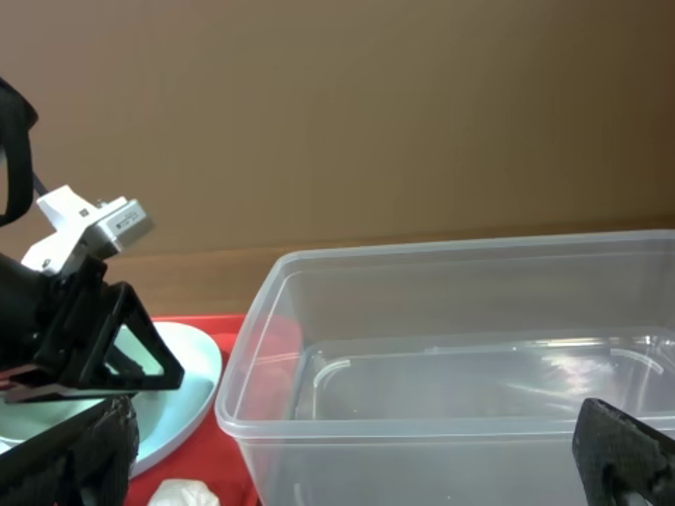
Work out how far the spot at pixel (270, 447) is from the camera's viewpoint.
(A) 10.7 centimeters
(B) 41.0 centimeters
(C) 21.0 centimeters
(C)
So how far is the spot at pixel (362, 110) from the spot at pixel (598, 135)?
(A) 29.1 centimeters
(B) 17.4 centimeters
(A)
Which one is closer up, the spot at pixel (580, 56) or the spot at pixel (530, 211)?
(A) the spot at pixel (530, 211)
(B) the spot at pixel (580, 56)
(B)
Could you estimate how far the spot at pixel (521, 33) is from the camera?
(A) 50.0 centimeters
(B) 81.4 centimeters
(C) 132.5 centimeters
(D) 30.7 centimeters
(A)
